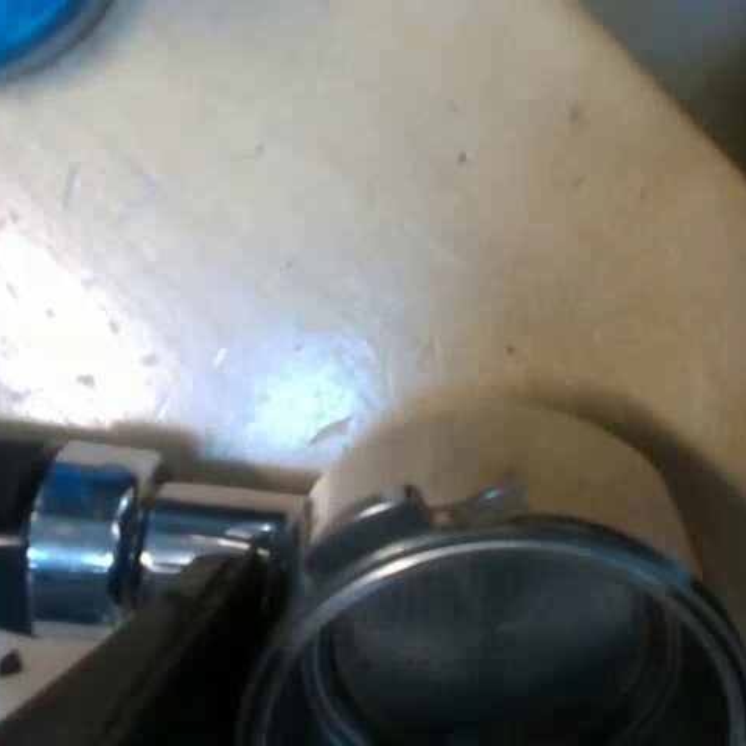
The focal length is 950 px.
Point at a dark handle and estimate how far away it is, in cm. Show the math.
Location: (14, 465)
Opposite edges: (3, 628), (18, 442)
Span in the image = sqrt((18 - 3)**2 + (628 - 442)**2) = 187 px
True span ~ 2.4 cm
Distance from the camera = focal length * true span / span in the image = 950 * 2.4 / 187 = 12.2 cm
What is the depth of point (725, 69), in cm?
10.4
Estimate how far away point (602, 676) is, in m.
0.126
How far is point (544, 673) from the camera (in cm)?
12.6
